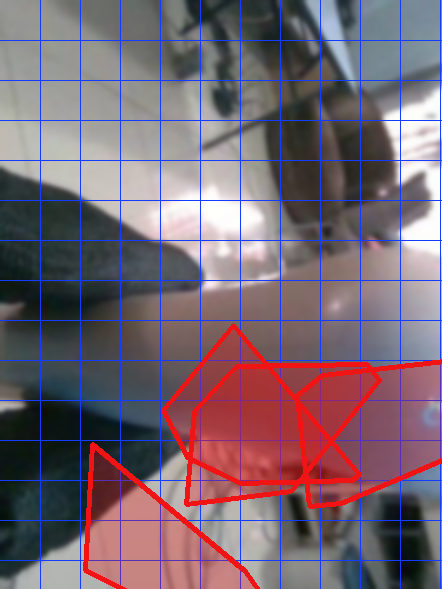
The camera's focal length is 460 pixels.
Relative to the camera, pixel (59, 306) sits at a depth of 3 inches.
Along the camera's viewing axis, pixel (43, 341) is 3 inches out.
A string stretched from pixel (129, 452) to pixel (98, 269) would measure 1 inch.
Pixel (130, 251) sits 3 inches from the camera.
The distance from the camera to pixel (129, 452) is 3 inches.
